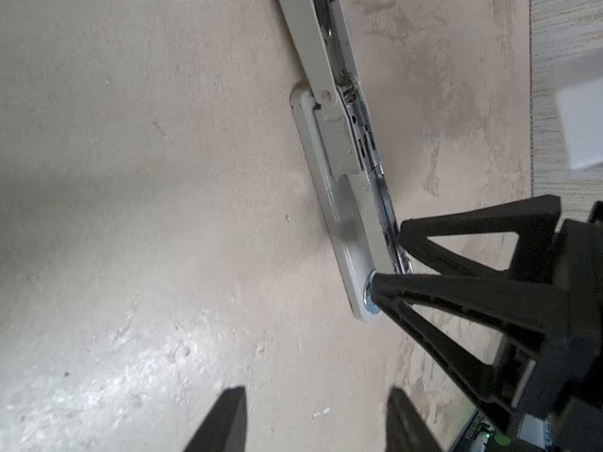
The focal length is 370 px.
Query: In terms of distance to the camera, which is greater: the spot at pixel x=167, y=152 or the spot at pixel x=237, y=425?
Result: the spot at pixel x=167, y=152
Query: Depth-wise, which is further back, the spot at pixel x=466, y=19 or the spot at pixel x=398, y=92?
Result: the spot at pixel x=466, y=19
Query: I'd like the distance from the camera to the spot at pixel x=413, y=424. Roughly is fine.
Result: about 0.08 metres
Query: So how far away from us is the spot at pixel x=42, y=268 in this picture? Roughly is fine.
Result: about 0.13 metres
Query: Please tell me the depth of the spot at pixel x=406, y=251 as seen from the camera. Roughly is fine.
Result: about 0.22 metres
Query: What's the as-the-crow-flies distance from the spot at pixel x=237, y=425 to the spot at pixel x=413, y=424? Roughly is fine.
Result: about 0.04 metres
